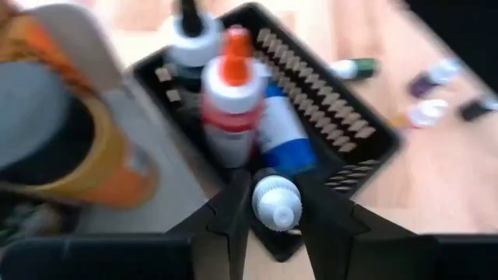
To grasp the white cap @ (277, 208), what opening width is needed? about 17 millimeters
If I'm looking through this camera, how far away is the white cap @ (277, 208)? about 80 millimeters
